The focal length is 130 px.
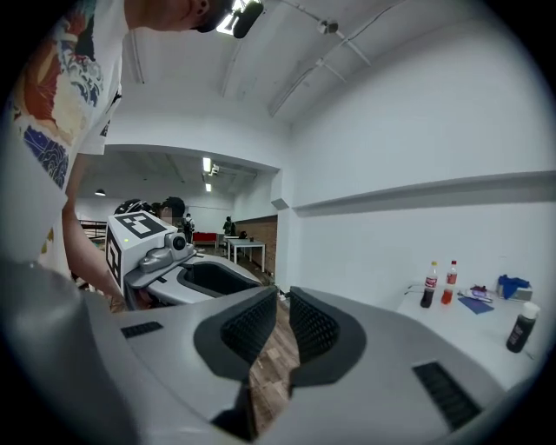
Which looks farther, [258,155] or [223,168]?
[223,168]

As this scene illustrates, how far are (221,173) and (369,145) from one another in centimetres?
489.4

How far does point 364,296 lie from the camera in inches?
47.79

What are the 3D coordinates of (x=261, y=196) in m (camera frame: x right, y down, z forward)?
(-0.588, -0.751, 4.029)

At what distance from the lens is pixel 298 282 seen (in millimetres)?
2288

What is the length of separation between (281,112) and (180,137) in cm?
195.9

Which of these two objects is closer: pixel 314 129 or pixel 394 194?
pixel 394 194

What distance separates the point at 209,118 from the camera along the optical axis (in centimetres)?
176.4

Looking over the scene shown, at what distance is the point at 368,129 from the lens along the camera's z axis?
111.5 cm

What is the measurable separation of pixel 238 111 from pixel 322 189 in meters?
2.176

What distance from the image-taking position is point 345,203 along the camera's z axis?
1577 millimetres

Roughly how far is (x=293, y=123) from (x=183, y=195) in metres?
5.572

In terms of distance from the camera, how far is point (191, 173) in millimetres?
5109

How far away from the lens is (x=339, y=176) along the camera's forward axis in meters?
1.500

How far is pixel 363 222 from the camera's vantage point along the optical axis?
1348mm

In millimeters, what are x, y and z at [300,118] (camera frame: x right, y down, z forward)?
(418, -2096, 2260)

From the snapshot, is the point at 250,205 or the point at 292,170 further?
the point at 250,205

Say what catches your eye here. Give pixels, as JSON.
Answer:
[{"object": "dark bottle", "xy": [519, 327]}]
